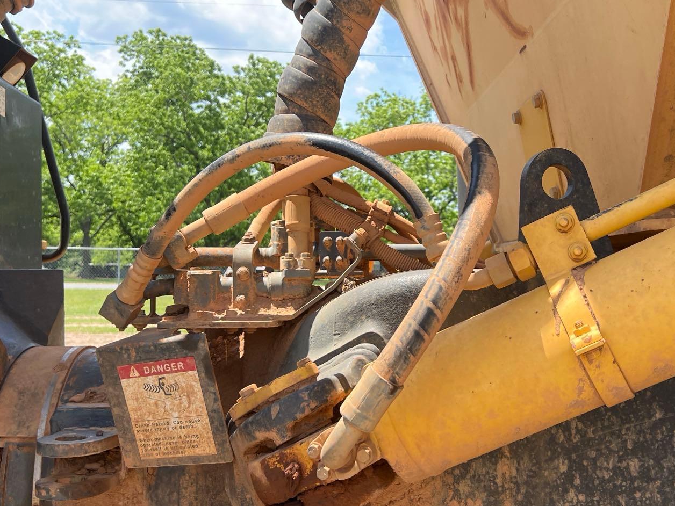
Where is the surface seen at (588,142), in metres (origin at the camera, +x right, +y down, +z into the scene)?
(0.61, -0.27, 1.84)

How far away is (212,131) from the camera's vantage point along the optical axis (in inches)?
1084

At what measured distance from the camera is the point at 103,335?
11.9 meters

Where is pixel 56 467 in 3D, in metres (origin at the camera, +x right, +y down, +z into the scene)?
(-0.59, 0.46, 1.68)

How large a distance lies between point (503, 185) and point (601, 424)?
126cm

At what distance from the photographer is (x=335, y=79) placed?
210 cm

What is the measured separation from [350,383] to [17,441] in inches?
35.2

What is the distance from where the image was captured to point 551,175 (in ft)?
6.76

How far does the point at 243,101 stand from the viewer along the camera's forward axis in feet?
90.9

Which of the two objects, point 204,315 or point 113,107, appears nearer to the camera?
point 204,315

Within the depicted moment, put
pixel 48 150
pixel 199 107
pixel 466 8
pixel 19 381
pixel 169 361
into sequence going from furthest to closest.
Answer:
pixel 199 107, pixel 48 150, pixel 466 8, pixel 19 381, pixel 169 361

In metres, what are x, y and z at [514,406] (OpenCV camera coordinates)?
(0.30, 0.26, 1.27)

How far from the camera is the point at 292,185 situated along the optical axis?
6.56ft

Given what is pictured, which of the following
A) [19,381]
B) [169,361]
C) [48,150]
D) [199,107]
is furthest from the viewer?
[199,107]

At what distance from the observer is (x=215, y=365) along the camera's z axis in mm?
1853

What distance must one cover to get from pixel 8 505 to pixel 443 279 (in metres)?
1.19

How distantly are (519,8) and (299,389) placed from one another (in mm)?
1221

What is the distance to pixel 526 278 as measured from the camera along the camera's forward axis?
1.37 metres

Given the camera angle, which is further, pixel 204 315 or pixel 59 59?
pixel 59 59

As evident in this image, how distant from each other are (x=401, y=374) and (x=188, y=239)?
0.79 meters

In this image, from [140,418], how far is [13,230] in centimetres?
155

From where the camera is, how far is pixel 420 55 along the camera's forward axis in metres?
3.57

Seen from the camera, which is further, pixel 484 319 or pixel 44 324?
pixel 44 324
